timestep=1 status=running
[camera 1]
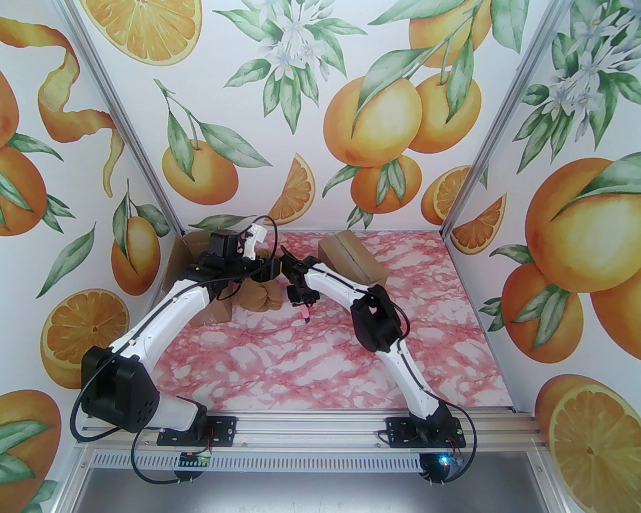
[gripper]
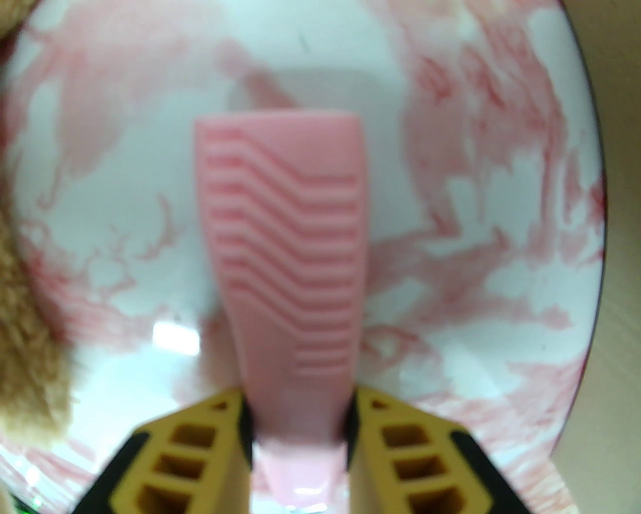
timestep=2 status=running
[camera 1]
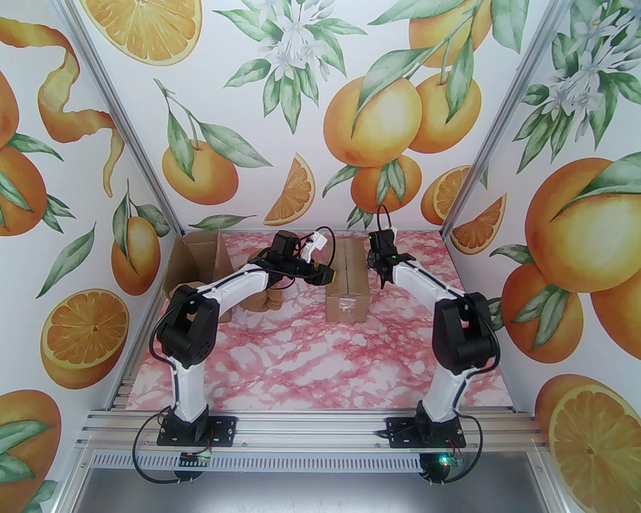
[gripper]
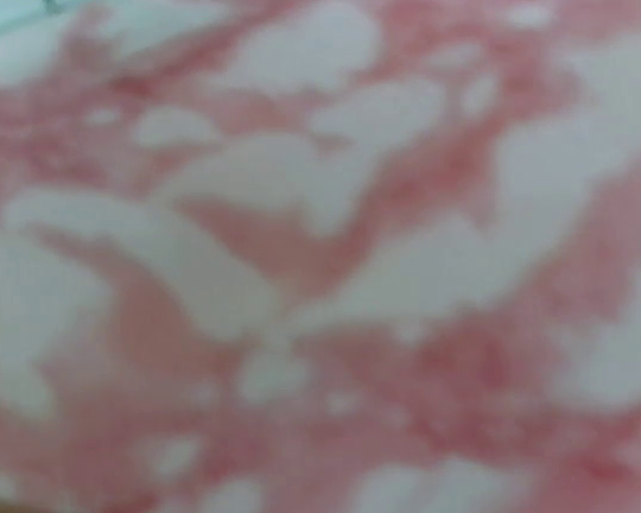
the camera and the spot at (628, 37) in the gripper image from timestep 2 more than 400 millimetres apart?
No

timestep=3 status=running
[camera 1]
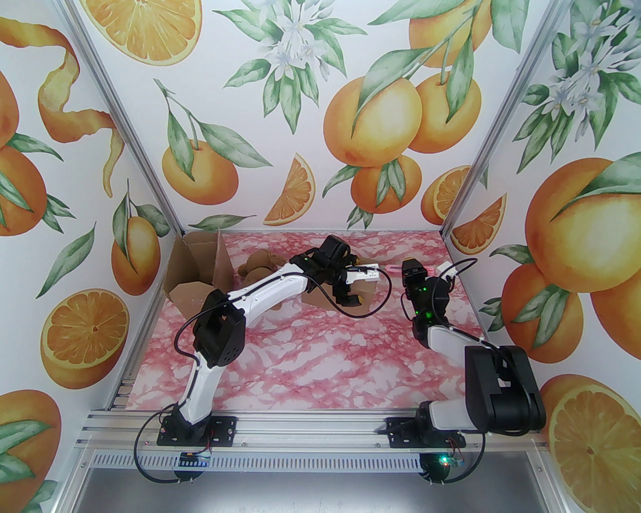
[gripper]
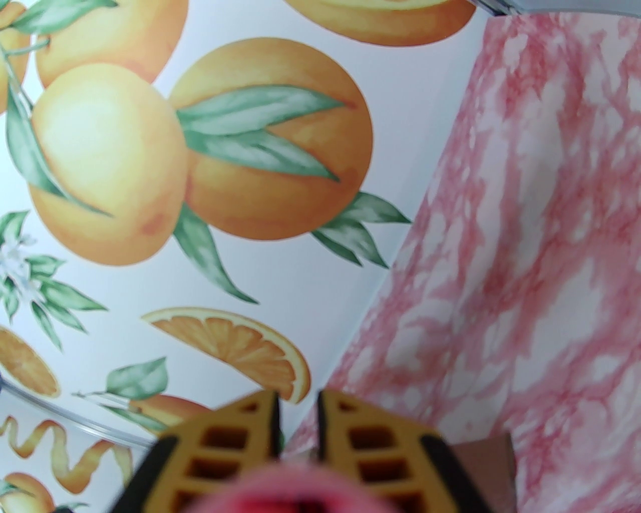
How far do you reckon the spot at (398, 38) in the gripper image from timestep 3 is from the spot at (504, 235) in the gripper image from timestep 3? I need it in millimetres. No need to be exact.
265 millimetres

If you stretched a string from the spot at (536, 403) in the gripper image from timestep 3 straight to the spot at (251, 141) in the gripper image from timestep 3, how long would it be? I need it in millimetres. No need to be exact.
405 millimetres

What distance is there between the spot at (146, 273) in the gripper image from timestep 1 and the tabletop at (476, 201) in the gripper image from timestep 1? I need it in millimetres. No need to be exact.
89 millimetres

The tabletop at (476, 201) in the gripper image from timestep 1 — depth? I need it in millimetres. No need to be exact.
77 millimetres

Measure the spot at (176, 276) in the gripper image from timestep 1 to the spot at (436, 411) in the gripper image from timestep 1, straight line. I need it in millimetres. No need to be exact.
93 millimetres

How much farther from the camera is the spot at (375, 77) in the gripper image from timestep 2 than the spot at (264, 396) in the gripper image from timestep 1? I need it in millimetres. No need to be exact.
198 millimetres

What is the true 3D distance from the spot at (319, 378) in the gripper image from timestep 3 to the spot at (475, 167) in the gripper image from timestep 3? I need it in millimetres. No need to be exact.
487 millimetres

